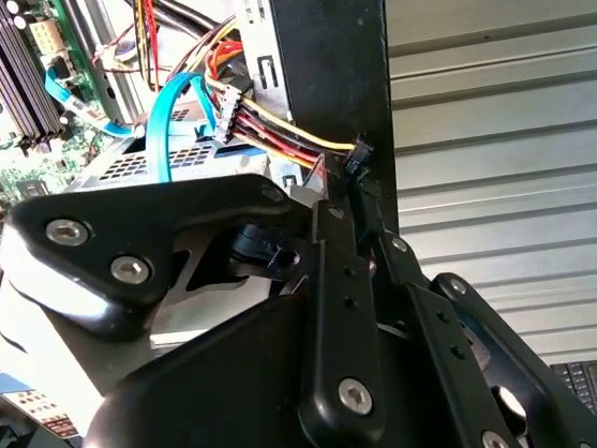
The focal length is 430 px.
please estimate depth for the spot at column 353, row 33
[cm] Approximately 13.8 cm.
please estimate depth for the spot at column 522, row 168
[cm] Approximately 35.3 cm.
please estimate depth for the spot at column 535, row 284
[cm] Approximately 42.2 cm.
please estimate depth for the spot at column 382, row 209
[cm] Approximately 17.4 cm.
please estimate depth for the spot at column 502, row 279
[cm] Approximately 41.9 cm.
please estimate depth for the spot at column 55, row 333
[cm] Approximately 7.2 cm.
